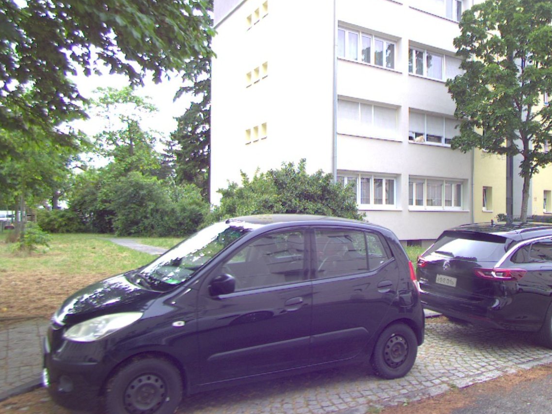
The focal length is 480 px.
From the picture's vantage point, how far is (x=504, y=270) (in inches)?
213

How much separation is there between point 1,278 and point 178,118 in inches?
1508

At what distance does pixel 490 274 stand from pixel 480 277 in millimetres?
249

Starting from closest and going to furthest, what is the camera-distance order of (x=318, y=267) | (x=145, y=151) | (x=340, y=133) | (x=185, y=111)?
(x=318, y=267) < (x=340, y=133) < (x=145, y=151) < (x=185, y=111)

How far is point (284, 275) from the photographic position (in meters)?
4.76

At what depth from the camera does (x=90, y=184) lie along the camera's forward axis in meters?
39.1

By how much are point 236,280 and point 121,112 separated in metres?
35.4

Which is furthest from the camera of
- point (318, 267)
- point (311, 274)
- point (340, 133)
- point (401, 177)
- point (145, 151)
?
point (145, 151)

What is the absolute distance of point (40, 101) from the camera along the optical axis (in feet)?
34.2

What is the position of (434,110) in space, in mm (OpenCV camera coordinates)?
(7117, -4134, 20965)

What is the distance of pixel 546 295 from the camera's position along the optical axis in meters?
5.54

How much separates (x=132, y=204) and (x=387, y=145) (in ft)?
62.6

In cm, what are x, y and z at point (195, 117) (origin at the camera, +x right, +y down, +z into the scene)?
(-720, -782, 4436)

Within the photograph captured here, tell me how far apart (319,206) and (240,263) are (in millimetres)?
10198

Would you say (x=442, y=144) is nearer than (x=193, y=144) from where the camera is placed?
Yes

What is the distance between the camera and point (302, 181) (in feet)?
51.1

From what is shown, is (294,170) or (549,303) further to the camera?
(294,170)

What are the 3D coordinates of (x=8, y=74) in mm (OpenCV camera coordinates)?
(-5199, -2493, 9953)

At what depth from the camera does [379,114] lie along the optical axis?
1956 centimetres

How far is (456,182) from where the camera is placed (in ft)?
72.1

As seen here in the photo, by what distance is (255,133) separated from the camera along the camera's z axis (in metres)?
23.1

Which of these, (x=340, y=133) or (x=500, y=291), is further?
(x=340, y=133)

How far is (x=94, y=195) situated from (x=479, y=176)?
28.2m
